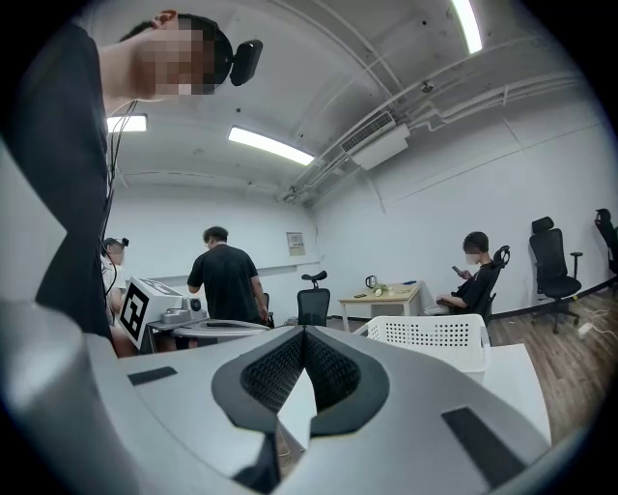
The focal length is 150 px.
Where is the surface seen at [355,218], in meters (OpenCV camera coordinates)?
(1.050, -0.727, 2.906)

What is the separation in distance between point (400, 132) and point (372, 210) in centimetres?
141.2

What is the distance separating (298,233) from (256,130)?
228.8 cm

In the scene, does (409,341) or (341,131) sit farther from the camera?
(341,131)

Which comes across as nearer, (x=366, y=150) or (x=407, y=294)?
(x=407, y=294)

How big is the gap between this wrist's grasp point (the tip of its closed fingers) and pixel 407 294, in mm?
1831

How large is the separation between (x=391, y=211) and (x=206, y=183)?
339.7 cm

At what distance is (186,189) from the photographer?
6.870ft

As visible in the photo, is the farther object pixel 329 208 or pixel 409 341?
pixel 329 208

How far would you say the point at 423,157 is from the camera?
1768mm

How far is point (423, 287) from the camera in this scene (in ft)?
6.374

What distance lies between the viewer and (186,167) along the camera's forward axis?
1.817 m

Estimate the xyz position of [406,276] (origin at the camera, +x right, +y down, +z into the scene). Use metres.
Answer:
(1.702, 0.405, 2.173)

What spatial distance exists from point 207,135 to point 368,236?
3.208m

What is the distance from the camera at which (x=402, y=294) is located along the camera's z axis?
4.928 ft

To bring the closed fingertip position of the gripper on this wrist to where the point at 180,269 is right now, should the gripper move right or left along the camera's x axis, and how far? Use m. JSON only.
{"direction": "left", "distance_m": 1.967}

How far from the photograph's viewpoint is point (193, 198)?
7.086ft

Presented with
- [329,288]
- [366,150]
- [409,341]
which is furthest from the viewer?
[329,288]

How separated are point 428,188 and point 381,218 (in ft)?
3.124

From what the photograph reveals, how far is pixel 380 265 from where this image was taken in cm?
252.9

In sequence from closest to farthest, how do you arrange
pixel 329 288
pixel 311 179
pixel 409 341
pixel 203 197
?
pixel 409 341 < pixel 203 197 < pixel 311 179 < pixel 329 288

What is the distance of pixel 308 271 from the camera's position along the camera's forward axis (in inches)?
137.18

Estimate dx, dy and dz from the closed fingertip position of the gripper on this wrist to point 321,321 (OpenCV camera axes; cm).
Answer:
(18.7, 72.9, 147.1)

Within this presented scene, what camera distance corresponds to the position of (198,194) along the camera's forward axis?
2.221 m

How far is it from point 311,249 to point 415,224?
2.325 m

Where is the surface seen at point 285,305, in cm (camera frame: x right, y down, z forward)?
(-41.5, 108.1, 292.9)

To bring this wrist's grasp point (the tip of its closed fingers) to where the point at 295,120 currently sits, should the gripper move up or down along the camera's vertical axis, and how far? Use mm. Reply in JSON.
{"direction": "up", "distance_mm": 2052}
